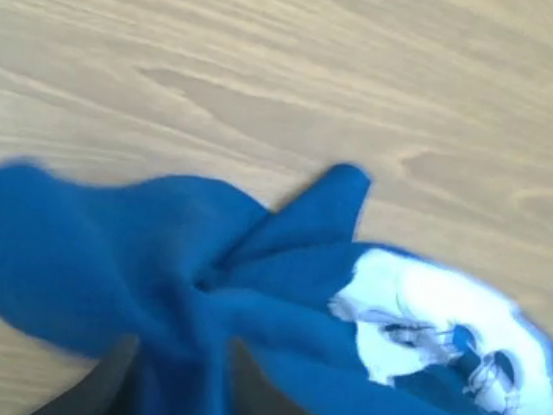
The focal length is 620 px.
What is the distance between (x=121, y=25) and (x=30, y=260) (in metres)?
0.149

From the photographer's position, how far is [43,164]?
330 millimetres

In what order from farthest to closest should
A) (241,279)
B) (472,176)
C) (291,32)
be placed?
(472,176)
(291,32)
(241,279)

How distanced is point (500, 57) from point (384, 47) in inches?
4.13

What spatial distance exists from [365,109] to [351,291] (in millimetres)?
132

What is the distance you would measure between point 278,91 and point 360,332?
0.521 ft

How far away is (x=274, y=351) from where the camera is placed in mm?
329

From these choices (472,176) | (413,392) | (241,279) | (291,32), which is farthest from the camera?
(472,176)

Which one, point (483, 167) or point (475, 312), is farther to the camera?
point (483, 167)

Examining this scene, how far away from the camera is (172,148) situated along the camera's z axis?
36.5 cm

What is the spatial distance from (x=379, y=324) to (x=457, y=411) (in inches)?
3.08

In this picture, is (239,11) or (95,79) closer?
(95,79)

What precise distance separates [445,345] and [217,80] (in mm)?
217

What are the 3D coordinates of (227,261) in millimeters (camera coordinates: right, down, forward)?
(-29, 32, 355)

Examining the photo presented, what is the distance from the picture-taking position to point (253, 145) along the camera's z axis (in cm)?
39.0

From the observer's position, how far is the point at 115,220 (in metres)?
0.324

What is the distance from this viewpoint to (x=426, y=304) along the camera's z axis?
39.7 centimetres

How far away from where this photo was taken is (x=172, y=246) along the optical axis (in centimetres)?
32.7

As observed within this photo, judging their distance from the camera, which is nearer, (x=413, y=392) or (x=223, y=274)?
(x=223, y=274)

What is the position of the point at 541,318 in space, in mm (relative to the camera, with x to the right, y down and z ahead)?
(199, 85, 483)

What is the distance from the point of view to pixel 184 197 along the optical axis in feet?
1.149

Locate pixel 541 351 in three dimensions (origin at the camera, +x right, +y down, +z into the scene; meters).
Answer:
(0.185, 0.102, 0.445)

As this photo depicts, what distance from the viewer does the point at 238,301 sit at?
0.326 metres
